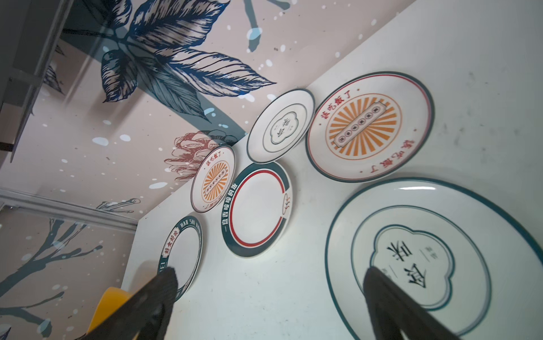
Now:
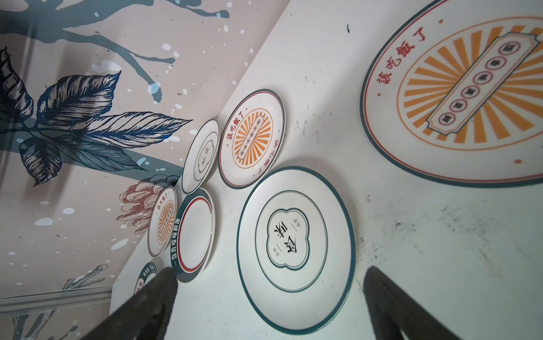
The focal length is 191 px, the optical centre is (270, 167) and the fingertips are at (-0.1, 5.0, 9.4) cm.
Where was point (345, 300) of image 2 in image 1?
out of view
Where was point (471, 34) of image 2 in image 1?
out of view
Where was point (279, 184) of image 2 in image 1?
[408, 195]
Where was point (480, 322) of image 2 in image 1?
out of view
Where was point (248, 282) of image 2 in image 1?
[338, 292]
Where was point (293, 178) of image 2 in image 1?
[441, 197]
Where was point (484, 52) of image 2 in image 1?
out of view
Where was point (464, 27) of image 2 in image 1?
out of view
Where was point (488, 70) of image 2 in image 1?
out of view
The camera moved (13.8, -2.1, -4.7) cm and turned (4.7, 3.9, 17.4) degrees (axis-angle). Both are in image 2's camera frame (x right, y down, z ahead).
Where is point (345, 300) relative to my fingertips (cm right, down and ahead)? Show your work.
In image 1: out of view, so can't triangulate
Depth by eye ~ 17.9 cm
Right of the camera ~ 7.0 cm
Down from the camera ~ 11.7 cm
From the fingertips = (right, down, depth) - fingertips = (7.0, 11.7, 17.9) - (-0.1, 5.0, 9.4) = (7.1, 6.7, 8.5) cm
Would closing now pinch that exact spot? no
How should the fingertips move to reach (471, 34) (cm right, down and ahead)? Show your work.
In image 1: out of view, so can't triangulate
Depth by eye ~ 17.3 cm
Right of the camera ~ 18.3 cm
Down from the camera ~ -11.3 cm
From the fingertips = (right, down, depth) - fingertips = (18.3, -11.3, 17.3) - (-0.1, 5.0, 9.4) = (18.4, -16.3, 7.9) cm
Would closing now pinch that exact spot? no
